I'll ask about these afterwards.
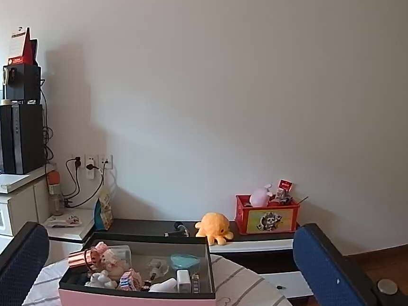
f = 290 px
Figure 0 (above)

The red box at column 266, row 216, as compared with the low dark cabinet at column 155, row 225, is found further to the right in the image.
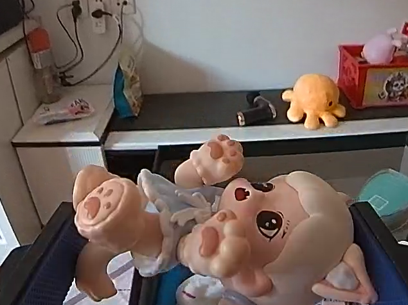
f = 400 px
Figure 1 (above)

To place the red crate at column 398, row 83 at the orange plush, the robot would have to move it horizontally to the left in the image.
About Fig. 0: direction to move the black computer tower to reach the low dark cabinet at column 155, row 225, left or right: right
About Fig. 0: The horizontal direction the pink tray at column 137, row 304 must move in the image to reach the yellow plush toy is right.
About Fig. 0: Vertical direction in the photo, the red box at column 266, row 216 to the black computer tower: up.
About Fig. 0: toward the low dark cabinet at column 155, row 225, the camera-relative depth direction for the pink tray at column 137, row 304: farther
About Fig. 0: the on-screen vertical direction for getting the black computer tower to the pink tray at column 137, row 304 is down
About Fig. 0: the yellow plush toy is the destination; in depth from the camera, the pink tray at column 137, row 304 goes farther
